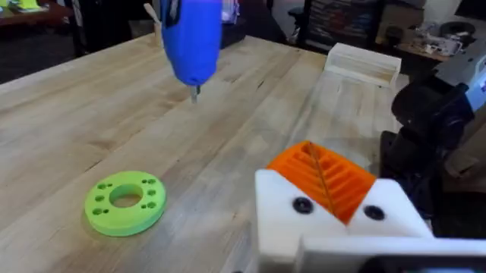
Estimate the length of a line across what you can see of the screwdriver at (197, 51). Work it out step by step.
Physical size ≈ 3.7 cm
Edge pixels: (165, 51), (218, 51)
Apparent size = 218 − 165 = 53 px
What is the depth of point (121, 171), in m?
0.378
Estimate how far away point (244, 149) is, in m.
0.448
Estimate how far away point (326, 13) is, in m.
1.655
